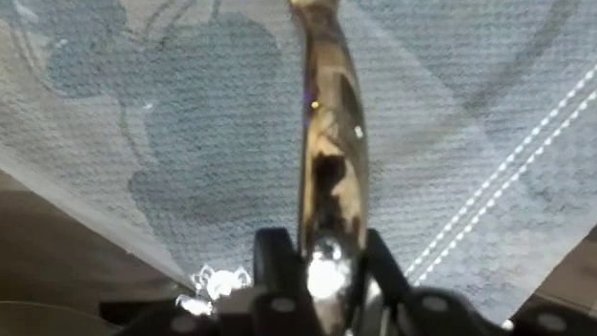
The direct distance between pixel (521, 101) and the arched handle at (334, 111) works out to 8.7 inches.
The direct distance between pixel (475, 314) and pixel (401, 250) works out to 9.6 inches.
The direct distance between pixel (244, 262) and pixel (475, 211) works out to 4.8 inches.
